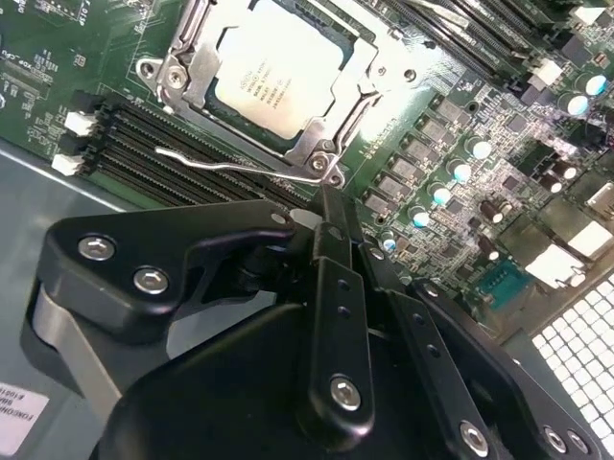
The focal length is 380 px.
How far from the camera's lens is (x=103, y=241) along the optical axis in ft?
0.241

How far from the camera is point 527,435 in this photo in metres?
0.078

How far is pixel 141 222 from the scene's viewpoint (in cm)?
8.3

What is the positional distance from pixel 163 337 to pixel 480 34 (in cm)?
15.9

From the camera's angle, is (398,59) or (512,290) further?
(512,290)

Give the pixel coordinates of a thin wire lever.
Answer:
(230, 166)

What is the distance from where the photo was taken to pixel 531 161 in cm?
17.5

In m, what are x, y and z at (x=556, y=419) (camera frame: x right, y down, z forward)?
(0.056, 0.043, 0.084)

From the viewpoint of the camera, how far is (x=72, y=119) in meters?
0.151

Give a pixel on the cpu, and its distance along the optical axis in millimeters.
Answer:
[268,72], 152 millimeters

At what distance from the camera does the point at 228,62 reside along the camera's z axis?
0.151m

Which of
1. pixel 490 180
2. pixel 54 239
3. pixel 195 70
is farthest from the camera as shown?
pixel 490 180

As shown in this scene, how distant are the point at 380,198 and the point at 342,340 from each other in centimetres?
11.7

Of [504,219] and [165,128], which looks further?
[504,219]

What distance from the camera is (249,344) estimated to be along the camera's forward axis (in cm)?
7.2

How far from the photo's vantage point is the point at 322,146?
0.568 feet

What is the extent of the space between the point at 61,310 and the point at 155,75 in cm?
12.2

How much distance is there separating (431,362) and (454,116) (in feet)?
0.389

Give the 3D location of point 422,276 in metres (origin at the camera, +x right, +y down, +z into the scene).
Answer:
(0.066, 0.027, 0.212)
